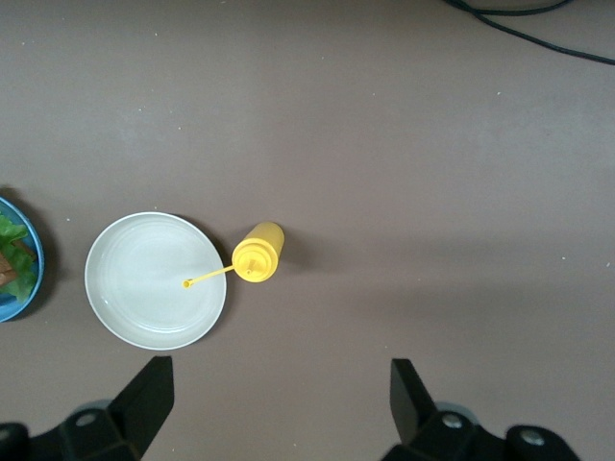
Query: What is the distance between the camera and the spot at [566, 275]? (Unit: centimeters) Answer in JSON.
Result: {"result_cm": 52.9}
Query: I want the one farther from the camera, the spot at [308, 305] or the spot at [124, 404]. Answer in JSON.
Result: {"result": "spot at [308, 305]"}
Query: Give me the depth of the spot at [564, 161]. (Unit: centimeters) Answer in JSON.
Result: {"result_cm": 50.5}
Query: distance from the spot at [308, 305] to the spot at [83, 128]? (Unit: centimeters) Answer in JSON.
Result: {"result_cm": 40.0}
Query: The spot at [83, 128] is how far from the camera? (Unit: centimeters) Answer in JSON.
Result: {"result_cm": 50.6}
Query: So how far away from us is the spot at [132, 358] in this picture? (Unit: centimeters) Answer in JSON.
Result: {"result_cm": 55.7}
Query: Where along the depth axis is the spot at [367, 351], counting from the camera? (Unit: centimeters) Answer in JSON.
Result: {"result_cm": 55.0}
